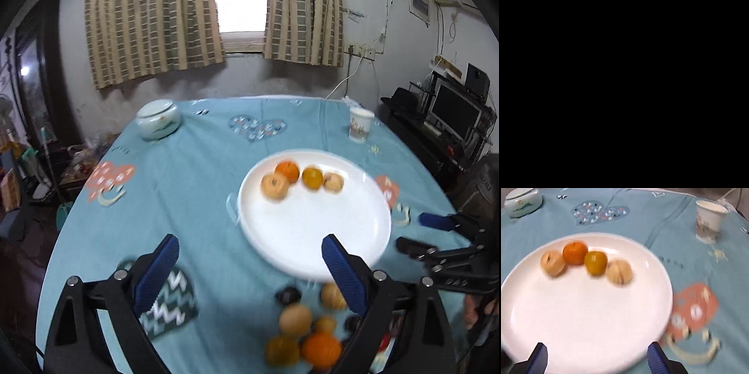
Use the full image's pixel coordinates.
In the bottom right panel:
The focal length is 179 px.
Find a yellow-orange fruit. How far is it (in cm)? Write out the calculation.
Location: (595, 263)
Opposite edges: (584, 260), (606, 266)
Size in pixels = √((606 - 584)² + (266 - 260)²) = 23 px
Physical size ≈ 3.7 cm
Distance from the camera = focal length · physical size / size in pixels = 179 · 3.7 / 23 = 28.8 cm
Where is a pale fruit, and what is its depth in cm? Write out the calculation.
Location: (619, 272)
Opposite edges: (605, 272), (632, 272)
Size in pixels = 632 - 605 = 27 px
Physical size ≈ 4.0 cm
Distance from the camera = focal length · physical size / size in pixels = 179 · 4.0 / 27 = 26.5 cm
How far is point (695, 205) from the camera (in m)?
0.43
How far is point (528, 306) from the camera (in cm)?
26.4
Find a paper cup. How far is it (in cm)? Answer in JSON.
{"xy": [709, 221], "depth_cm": 28.5}
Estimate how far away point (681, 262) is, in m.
0.29
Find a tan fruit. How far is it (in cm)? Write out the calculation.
Location: (552, 263)
Opposite edges: (543, 271), (562, 255)
Size in pixels = √((562 - 543)² + (271 - 255)²) = 25 px
Physical size ≈ 4.0 cm
Distance from the camera = focal length · physical size / size in pixels = 179 · 4.0 / 25 = 28.6 cm
